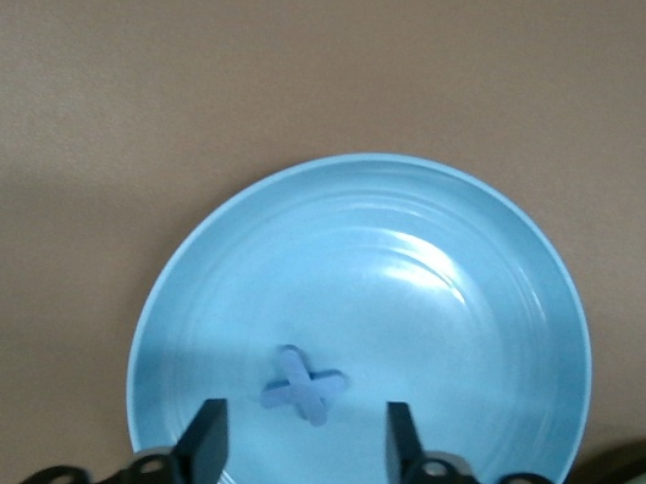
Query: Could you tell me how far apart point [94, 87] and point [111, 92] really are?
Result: They're about 0.7 cm apart.
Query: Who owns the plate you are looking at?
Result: I can't tell who owns the plate from this photo.
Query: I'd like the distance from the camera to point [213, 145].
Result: Roughly 21.0 cm from the viewpoint.
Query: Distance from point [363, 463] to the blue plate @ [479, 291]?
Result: It comes to 9.6 cm.
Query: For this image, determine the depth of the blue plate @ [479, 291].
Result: It's 21.5 cm away.
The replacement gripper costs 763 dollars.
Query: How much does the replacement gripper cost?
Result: The replacement gripper costs 763 dollars.
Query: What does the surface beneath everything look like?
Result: A plain brown surface
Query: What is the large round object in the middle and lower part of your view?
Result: A light blue plate
